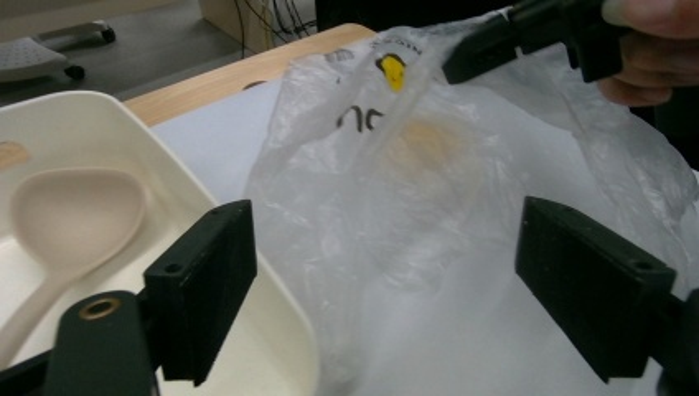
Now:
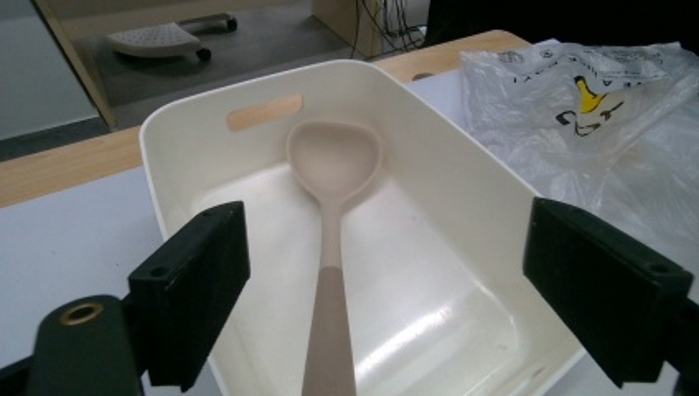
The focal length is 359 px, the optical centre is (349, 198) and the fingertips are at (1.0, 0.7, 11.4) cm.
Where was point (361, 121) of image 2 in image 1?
[121, 161]
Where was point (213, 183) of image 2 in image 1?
out of view
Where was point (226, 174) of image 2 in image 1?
out of view
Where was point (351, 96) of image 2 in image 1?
[100, 134]
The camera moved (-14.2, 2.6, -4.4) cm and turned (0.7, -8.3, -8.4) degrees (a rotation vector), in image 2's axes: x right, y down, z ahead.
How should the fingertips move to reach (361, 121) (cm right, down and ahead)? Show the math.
Match in image 1: (121, 161)
Lens distortion: small
With the camera's turn undone = (121, 161) rotated by (-0.7, 8.3, 8.4) degrees = (195, 141)
Disparity in x = 195 - 361 = -166 px
Pixels from centre = 195 - 349 = -154 px
Depth = (focal length * move right - pixels from centre * move ahead) / disparity = (359 * (-14.2) - (-154) * (-4.4)) / (-166) = (-5097.8 - 677.6) / (-166) = -5775.4 / (-166) = 34.8 cm
Right of the camera = (x - centre x) * depth / focal length = (361 - 349) * 34.8 / 359 = 1.2 cm
Down from the camera = (y - centre y) * depth / focal length = (121 - 198) * 34.8 / 359 = -7.5 cm
From the fingertips = (right, down, depth) - fingertips = (1.2, -7.5, 34.8) - (1.0, 0.7, 11.4) = (0.2, -8.2, 23.4) cm
Between the fingers? no
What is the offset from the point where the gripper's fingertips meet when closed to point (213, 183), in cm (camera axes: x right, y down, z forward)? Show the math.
Match in image 1: out of view, so can't triangulate
Depth ~ 32.4 cm
Right of the camera = (x - centre x) * depth / focal length = (213 - 349) * 32.4 / 359 = -12.3 cm
Down from the camera = (y - centre y) * depth / focal length = (183 - 198) * 32.4 / 359 = -1.4 cm
From the fingertips = (right, down, depth) - fingertips = (-12.3, -1.4, 32.4) - (1.0, 0.7, 11.4) = (-13.3, -2.1, 21.0) cm
Between the fingers? no
